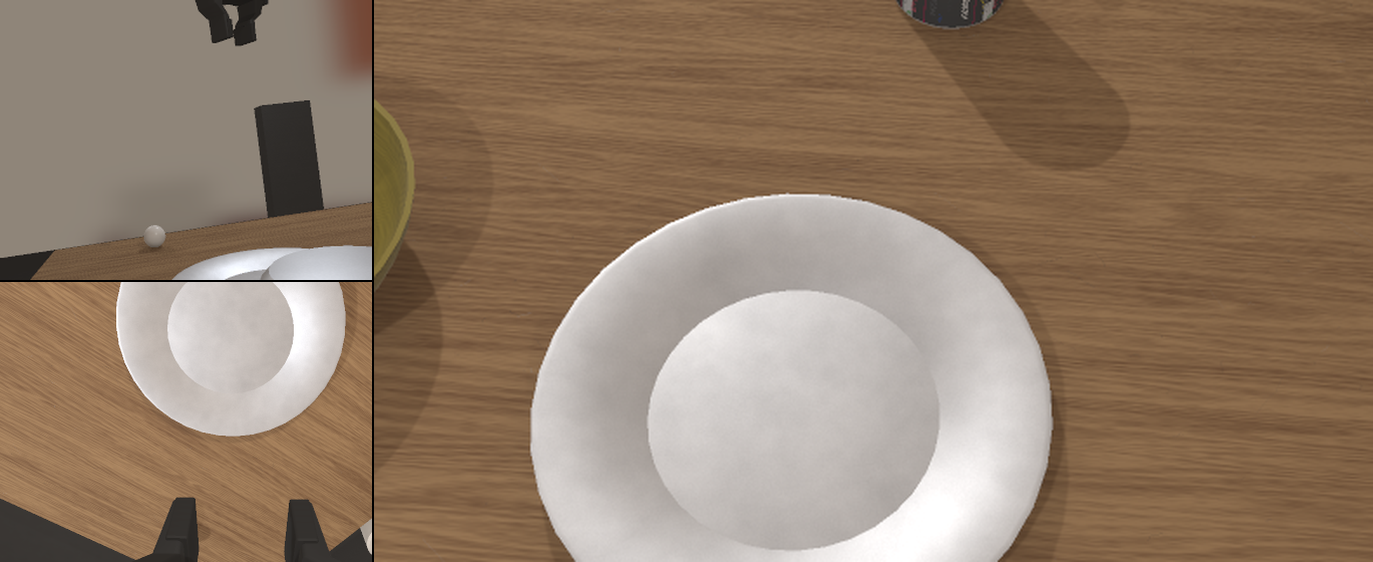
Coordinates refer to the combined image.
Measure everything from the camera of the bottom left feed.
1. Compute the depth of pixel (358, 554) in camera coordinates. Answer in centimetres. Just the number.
153.4
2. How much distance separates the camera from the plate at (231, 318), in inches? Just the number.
14.4
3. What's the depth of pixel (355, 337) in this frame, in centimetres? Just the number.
35.6
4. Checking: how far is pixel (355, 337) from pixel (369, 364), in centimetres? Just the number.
3.6
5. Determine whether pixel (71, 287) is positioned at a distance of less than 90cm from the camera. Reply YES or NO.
YES
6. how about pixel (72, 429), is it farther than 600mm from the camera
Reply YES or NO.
NO
